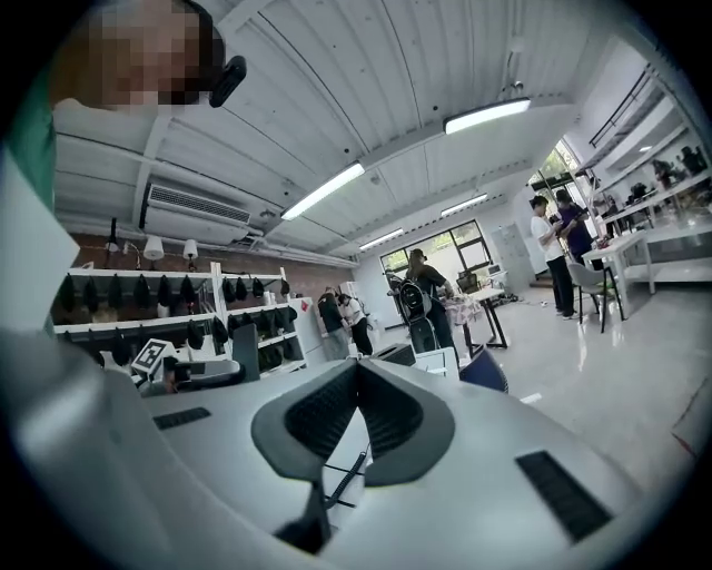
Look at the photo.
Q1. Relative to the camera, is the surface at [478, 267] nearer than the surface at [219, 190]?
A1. nope

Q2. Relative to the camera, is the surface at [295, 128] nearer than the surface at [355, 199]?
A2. yep

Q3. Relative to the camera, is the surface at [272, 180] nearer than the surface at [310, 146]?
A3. nope

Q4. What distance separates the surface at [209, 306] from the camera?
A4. approximately 172 centimetres

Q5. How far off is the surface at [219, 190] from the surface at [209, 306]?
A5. approximately 148 centimetres

